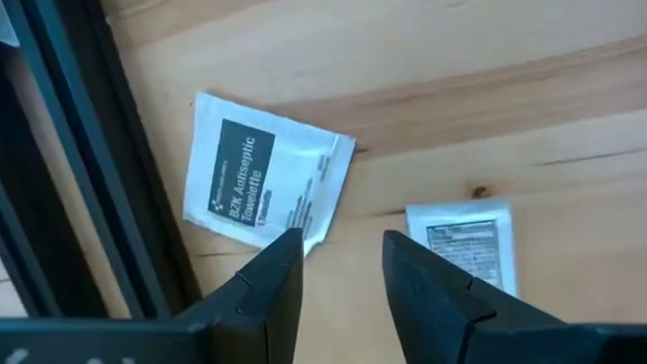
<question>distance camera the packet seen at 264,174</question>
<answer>Depth: 12.6cm.</answer>
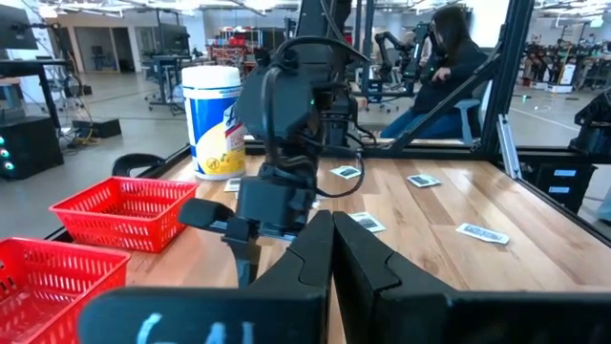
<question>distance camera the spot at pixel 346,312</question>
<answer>Depth: 8.4cm.</answer>
